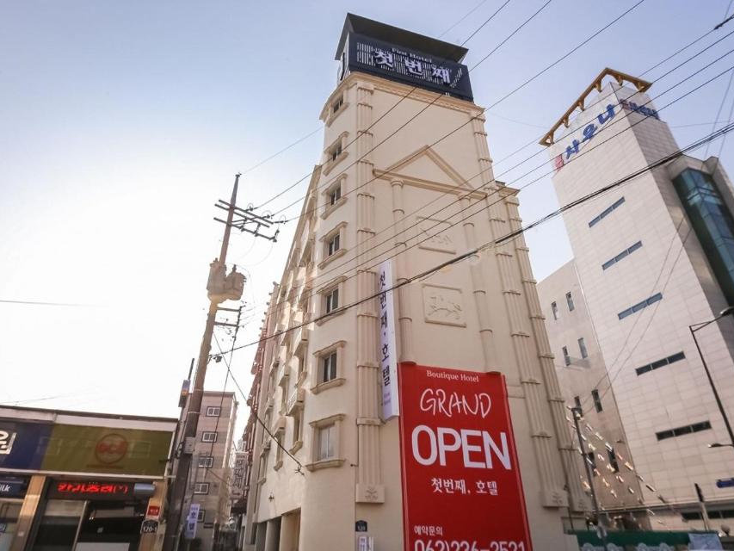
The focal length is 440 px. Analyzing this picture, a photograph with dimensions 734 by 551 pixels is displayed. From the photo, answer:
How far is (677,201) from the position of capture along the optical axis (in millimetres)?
44559

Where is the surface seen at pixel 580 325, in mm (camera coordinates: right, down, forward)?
(25694, 6042, 53762)

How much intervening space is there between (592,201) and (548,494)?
1742 inches

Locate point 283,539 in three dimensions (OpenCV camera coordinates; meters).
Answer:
(-3.60, 11.34, 18.90)

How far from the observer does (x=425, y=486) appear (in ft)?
52.3

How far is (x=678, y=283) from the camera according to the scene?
40.2 m

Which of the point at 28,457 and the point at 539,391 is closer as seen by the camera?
the point at 28,457

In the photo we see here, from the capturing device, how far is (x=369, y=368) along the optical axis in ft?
59.7

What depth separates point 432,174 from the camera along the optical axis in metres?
25.6

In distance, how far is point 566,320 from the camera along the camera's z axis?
56092 mm

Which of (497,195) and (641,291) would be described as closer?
(497,195)

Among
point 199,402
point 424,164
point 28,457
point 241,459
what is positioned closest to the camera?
point 199,402

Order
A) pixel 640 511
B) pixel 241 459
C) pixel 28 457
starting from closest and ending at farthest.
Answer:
pixel 28 457 < pixel 640 511 < pixel 241 459

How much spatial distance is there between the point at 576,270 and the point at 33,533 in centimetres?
5392

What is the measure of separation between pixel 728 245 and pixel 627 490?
2452cm

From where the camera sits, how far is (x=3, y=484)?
51.0 ft

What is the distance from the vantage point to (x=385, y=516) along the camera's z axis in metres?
15.4

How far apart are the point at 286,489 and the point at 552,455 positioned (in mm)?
11682

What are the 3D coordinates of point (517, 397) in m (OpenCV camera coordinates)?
(6.55, 5.30, 19.38)

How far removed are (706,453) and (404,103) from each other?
35909mm

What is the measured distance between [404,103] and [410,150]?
13.7 feet

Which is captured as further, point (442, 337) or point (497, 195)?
point (497, 195)

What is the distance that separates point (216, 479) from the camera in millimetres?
61389
